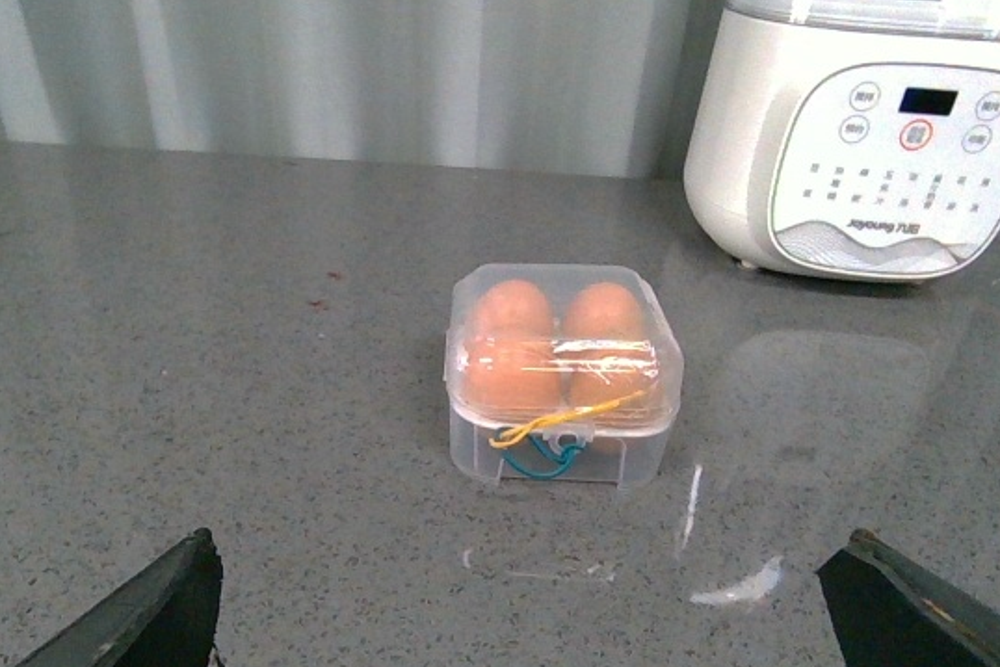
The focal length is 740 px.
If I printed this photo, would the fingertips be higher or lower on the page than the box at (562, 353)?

The fingertips are lower in the photo.

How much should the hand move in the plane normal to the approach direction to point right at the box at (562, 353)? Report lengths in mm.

It's 35 millimeters to the right and 68 millimeters down.

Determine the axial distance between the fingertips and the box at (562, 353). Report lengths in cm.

That'd be 19.9 centimeters.

